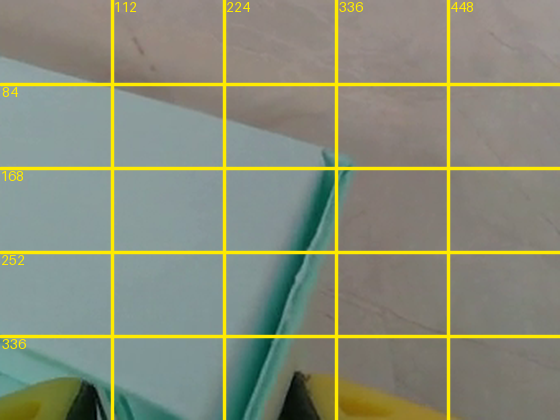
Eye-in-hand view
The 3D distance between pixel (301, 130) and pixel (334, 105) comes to 1.5 cm.
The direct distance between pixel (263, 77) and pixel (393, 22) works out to 5.1 cm.
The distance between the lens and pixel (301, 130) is 20.3 cm.
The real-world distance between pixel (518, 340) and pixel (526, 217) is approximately 3.7 cm.
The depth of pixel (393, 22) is 22.8 cm.
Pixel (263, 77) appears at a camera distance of 21.3 cm.
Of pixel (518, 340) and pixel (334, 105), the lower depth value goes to pixel (518, 340).
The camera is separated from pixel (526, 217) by 19.5 cm.
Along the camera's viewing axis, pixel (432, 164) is 20.1 cm out.
